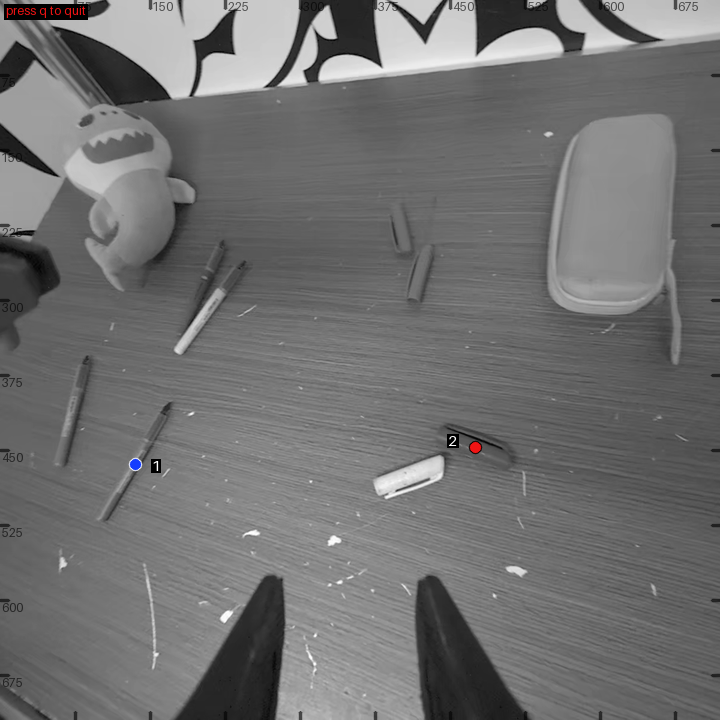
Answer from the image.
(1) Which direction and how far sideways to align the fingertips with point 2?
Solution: That's 0.099 m right.
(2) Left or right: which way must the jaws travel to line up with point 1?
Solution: For point 1, it's left.
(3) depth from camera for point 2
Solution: The depth is 0.312 m.
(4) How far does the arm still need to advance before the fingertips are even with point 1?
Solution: Approximately 0.259 m.
